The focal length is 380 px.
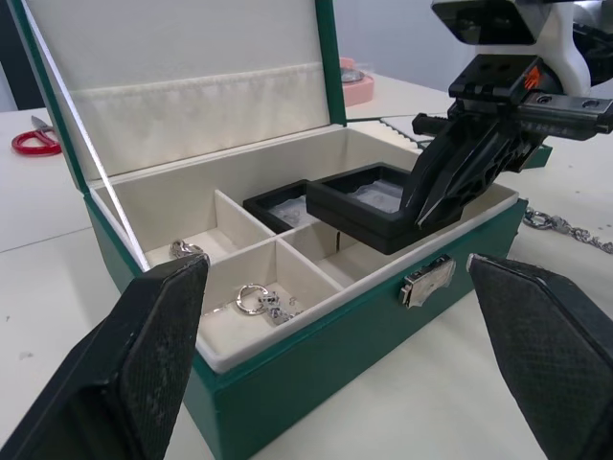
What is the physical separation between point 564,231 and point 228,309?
0.954ft

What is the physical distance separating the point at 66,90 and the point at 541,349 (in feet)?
0.85

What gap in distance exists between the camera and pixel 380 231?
20.2 cm

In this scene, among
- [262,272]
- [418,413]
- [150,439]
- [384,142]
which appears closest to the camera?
[150,439]

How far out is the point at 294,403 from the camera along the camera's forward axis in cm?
16.4

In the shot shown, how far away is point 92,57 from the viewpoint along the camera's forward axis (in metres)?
0.23

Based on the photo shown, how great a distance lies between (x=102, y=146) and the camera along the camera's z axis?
244mm

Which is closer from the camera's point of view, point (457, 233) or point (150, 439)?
point (150, 439)

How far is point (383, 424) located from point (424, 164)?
0.13m

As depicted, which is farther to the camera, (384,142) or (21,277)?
(384,142)

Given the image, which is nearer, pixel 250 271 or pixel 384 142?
pixel 250 271

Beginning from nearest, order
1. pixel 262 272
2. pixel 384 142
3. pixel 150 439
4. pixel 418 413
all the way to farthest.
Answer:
pixel 150 439 < pixel 418 413 < pixel 262 272 < pixel 384 142

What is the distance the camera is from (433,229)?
0.21 meters

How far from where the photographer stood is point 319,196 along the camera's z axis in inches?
9.55

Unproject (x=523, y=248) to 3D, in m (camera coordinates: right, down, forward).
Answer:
(0.175, 0.016, 0.303)

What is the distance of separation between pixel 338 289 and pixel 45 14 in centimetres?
22.5

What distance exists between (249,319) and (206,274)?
125 mm

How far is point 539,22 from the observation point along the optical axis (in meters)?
0.17

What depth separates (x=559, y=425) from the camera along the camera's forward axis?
0.07 metres

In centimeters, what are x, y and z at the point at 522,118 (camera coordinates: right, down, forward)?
(10.6, -5.5, 18.4)

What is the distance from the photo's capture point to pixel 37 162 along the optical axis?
40.6cm

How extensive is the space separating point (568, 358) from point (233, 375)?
0.10 meters

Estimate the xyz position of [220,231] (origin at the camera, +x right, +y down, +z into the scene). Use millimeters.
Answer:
(-67, 2, 295)
